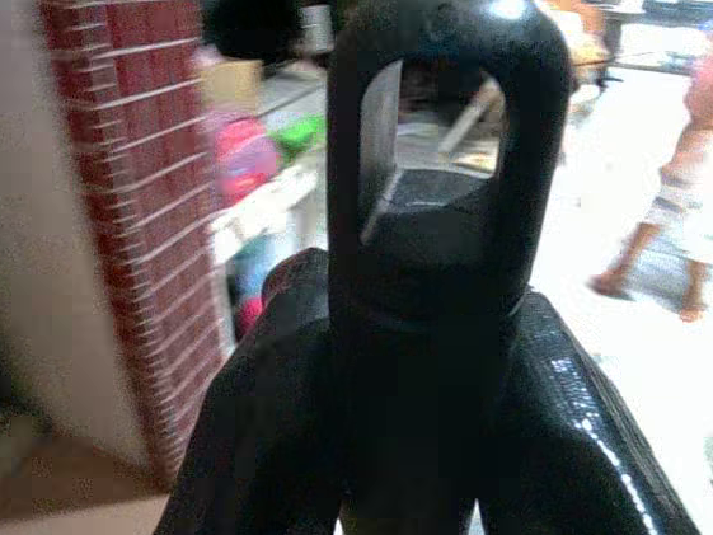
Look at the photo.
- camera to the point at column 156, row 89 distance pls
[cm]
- 59.0cm
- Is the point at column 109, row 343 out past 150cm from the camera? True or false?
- false
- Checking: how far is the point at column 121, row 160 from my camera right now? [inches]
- 22.2in
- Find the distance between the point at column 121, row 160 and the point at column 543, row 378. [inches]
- 23.2in
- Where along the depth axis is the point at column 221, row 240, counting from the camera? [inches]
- 35.7in
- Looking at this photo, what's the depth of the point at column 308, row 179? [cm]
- 116.0cm
